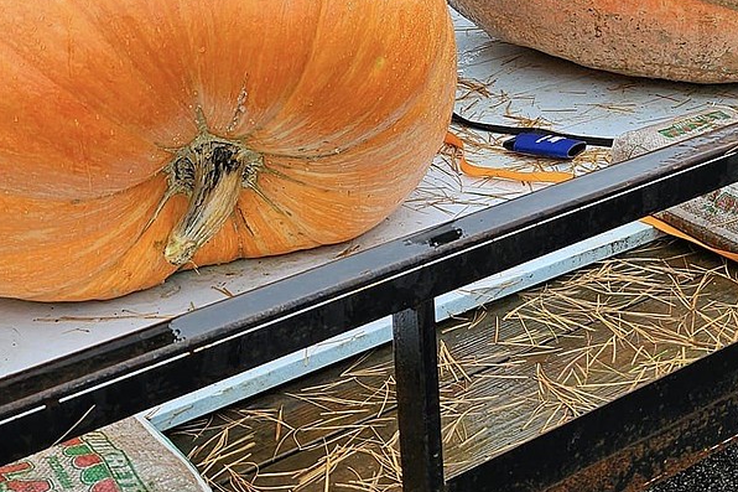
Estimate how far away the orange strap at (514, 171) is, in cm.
242.8
